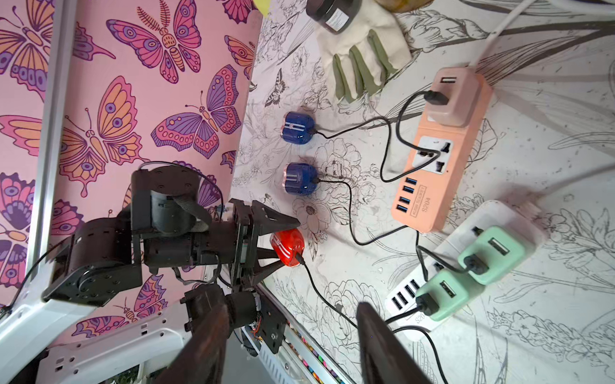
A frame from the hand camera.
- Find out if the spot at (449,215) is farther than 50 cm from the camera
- no
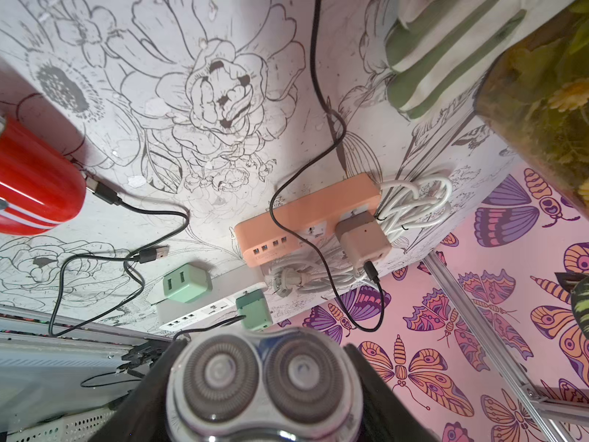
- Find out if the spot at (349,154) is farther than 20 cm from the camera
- yes
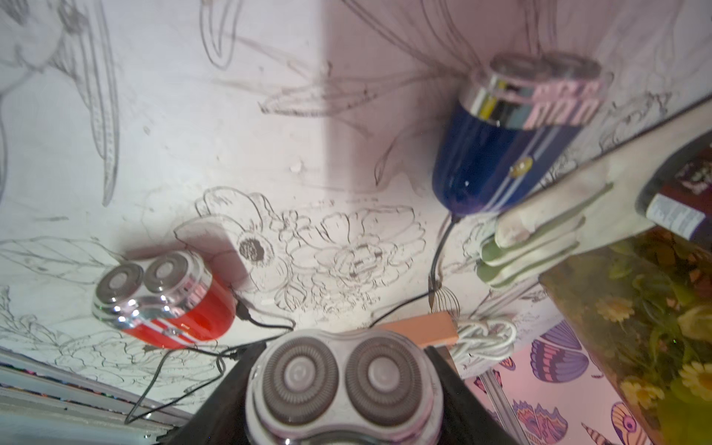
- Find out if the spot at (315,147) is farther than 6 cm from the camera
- yes
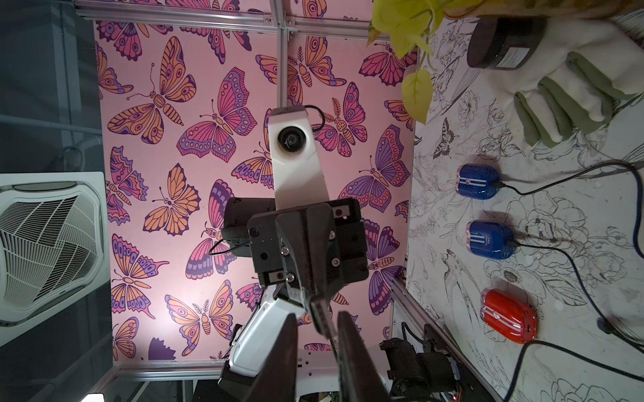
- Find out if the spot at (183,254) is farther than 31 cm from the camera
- yes
